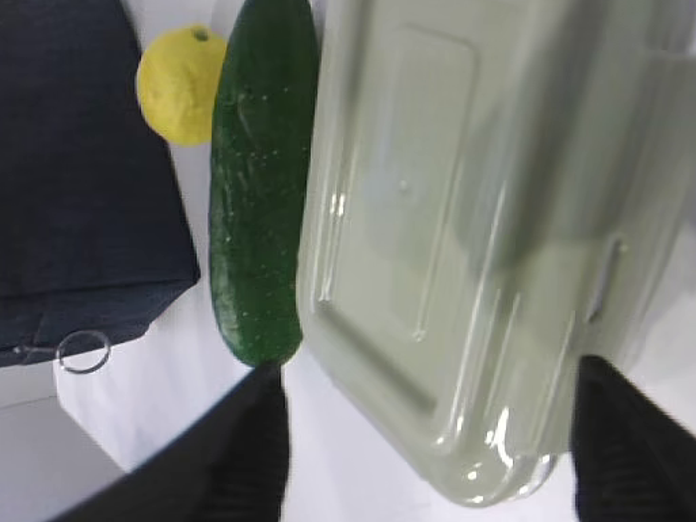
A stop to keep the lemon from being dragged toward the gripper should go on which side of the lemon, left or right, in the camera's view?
Right

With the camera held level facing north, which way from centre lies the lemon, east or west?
West

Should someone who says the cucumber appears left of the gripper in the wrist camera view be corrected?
No

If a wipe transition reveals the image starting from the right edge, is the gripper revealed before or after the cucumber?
Before

